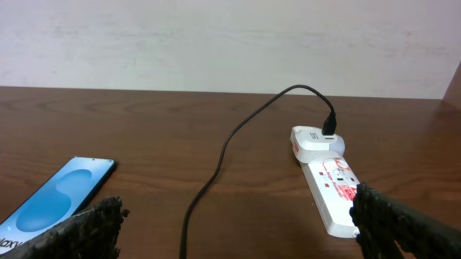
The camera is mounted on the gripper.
Question: Am I to the right of the phone, meaning I should slide left? Yes or no?
Answer: yes

Question: How much reach is still needed along the approach axis to get level with the phone? Roughly is fine. Answer in a sentence.
Answer: Along the gripper's pointing direction, the phone lies ahead of the fingertips by 0.16 metres.

